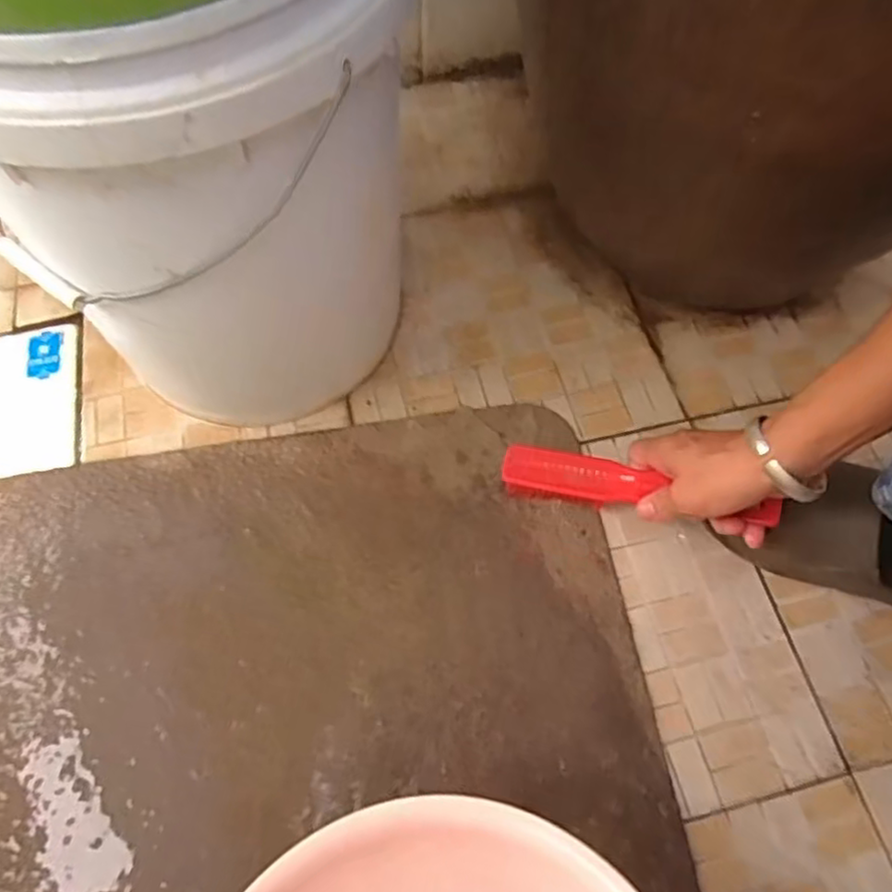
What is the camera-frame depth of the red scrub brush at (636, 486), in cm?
51.2
